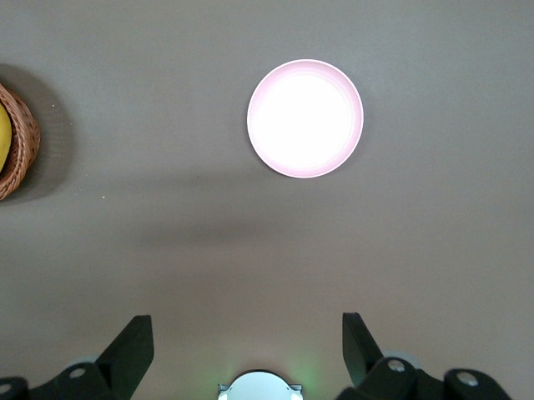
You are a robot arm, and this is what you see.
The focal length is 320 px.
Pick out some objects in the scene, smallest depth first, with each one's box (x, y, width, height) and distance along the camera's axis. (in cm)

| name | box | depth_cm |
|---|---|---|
| brown wicker basket | [0, 84, 40, 116] | 53.2 |
| yellow fruit | [0, 103, 12, 68] | 55.5 |
| pink plate | [247, 59, 117, 119] | 55.7 |

